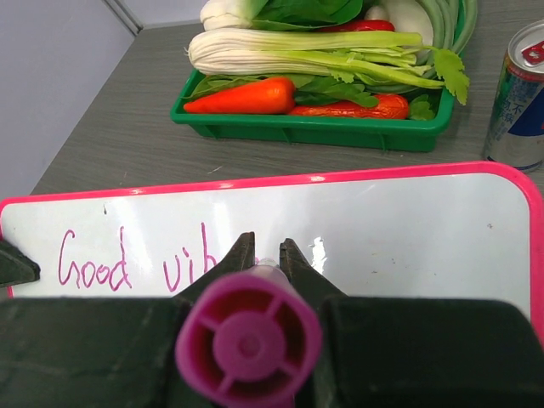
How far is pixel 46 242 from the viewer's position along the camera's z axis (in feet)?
0.943

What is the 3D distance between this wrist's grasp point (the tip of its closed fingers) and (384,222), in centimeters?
6.3

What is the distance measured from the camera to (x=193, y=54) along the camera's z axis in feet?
1.439

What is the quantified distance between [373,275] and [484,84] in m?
0.329

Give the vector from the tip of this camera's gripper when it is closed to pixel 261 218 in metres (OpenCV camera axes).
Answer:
(-0.004, -0.009, 0.045)

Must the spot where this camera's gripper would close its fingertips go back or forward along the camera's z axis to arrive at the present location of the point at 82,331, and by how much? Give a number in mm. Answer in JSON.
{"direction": "back", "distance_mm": 118}

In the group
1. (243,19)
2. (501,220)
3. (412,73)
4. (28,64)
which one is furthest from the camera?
(28,64)

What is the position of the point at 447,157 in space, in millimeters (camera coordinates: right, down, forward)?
(188, -50, 357)

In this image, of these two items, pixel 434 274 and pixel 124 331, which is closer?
pixel 124 331

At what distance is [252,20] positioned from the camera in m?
0.401

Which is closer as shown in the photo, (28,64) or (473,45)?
(473,45)

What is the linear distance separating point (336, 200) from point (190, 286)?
4.19 inches

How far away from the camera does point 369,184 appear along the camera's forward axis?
6.85 inches

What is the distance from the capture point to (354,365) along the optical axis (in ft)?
0.102

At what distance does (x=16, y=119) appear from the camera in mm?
671

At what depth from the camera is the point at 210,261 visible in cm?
21.3

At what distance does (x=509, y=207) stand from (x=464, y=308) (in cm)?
14.7

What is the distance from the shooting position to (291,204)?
18.7cm

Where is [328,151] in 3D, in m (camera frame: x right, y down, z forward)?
(0.070, -0.066, 0.421)

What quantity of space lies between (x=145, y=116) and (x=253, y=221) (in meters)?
0.509

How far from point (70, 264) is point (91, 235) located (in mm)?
39

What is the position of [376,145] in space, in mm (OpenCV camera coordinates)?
(119, -67, 385)

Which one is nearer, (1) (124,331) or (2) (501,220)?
(1) (124,331)

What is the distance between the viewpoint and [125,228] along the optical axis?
0.811ft

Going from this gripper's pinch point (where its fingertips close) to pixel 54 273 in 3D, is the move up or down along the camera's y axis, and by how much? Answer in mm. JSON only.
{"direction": "down", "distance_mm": 42}

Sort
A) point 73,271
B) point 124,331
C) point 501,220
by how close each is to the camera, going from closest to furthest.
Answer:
1. point 124,331
2. point 501,220
3. point 73,271

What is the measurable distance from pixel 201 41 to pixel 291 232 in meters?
0.348
